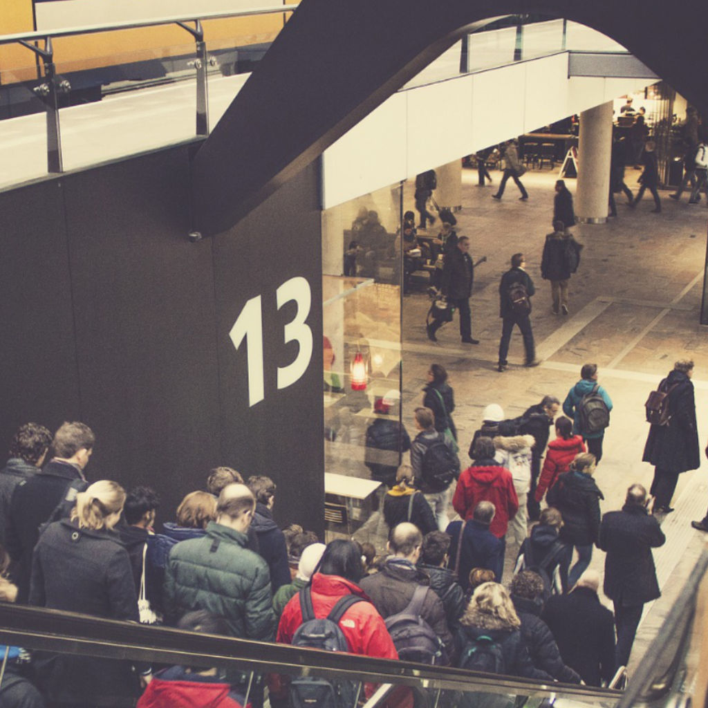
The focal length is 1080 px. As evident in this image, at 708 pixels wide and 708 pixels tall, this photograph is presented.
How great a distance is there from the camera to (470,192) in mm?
29000

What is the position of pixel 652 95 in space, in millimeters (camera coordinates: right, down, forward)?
(8655, -7491, 31266)

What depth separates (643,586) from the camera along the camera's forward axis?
7977 millimetres

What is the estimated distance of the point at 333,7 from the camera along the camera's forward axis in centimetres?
632

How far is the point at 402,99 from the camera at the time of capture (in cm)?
964

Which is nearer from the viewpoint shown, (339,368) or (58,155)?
(58,155)

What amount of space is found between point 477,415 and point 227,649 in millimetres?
10316

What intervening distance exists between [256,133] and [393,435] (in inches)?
180

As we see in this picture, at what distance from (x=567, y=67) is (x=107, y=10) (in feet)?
21.1

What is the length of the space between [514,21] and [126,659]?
439 inches

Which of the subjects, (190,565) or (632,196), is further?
(632,196)

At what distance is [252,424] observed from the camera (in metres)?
8.70

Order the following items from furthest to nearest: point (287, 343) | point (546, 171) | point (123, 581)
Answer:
1. point (546, 171)
2. point (287, 343)
3. point (123, 581)

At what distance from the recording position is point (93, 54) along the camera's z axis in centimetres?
715

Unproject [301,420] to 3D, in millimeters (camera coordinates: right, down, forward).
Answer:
(-467, 589, 9508)

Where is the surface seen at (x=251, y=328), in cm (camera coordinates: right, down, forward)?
(-82, -21, 858)

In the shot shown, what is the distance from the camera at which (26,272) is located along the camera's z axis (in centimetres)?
623

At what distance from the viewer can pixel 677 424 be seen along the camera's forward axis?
10.2 metres

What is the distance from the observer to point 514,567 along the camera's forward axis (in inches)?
380

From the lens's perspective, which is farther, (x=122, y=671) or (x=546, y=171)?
(x=546, y=171)

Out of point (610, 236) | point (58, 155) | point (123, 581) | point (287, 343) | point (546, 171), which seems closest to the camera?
point (123, 581)

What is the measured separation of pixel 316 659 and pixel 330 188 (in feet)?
20.7

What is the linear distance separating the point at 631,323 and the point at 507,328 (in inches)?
134
